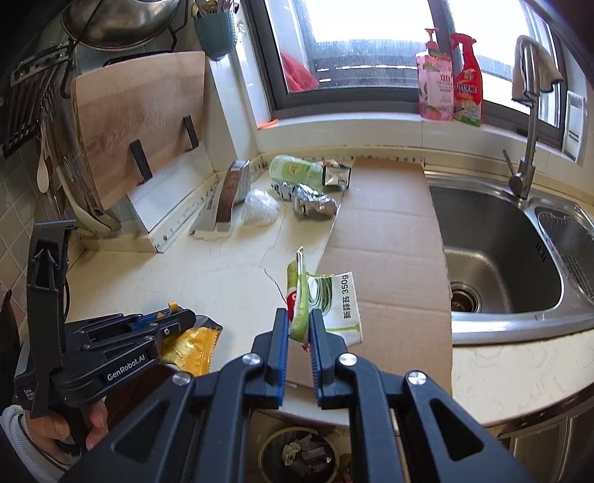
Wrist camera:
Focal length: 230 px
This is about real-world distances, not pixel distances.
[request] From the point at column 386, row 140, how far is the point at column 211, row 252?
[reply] That's roughly 0.480m.
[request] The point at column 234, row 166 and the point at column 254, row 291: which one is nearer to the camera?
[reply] the point at column 254, row 291
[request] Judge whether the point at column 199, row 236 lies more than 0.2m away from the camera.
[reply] yes
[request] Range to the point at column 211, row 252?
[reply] Around 0.363m.
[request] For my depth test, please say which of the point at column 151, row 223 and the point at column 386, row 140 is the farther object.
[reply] The point at column 386, row 140 is the more distant one.
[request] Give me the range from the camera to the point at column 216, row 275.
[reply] Around 0.320m.
